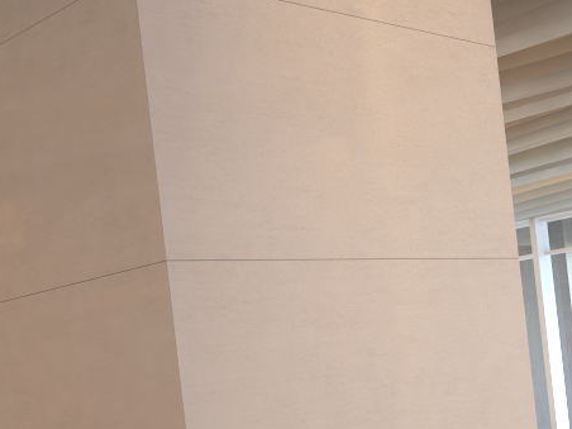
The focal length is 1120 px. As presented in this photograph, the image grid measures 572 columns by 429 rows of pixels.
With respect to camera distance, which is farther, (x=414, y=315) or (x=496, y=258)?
(x=496, y=258)

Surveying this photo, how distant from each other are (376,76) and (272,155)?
45 cm

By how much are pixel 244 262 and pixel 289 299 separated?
5.9 inches

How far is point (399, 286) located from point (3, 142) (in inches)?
41.7

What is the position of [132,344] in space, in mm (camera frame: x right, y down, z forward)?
(-344, 293, 2554)

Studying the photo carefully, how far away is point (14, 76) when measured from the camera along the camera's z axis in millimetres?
2929

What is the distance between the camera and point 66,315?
109 inches

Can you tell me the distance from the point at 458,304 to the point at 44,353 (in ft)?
3.59

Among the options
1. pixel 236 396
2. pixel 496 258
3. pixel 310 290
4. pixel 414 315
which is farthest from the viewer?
pixel 496 258

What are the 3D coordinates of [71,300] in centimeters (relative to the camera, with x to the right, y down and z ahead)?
(-51, 21, 274)

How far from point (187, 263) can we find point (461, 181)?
988 millimetres

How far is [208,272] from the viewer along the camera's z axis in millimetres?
2524

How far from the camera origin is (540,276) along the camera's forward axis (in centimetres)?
1573

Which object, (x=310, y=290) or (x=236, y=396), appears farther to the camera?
(x=310, y=290)

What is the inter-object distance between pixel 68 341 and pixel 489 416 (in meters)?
1.16

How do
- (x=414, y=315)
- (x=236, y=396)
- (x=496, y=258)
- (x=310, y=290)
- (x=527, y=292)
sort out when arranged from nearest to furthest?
1. (x=236, y=396)
2. (x=310, y=290)
3. (x=414, y=315)
4. (x=496, y=258)
5. (x=527, y=292)

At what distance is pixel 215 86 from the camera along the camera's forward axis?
2638 millimetres

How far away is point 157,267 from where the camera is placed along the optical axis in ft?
8.14

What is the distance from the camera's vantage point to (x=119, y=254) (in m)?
2.59

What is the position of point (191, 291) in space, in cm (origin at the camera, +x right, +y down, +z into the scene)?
(-20, 17, 249)

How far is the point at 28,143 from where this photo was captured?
288cm

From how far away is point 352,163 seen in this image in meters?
2.89

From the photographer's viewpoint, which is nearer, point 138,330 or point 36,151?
point 138,330
